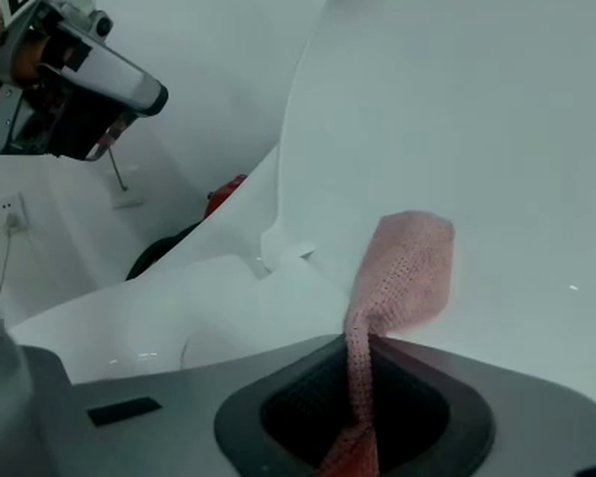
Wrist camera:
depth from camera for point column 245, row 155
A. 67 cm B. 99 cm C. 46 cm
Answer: A.
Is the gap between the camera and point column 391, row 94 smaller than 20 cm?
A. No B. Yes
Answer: B.
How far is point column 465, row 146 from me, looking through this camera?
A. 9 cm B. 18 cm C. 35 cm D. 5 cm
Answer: A.
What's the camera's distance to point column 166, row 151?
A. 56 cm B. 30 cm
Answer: A.
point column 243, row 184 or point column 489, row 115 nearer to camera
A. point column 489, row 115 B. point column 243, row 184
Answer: A.
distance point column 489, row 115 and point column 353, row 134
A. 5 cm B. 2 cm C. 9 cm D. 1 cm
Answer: C.
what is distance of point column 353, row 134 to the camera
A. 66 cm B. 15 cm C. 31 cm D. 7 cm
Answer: B.
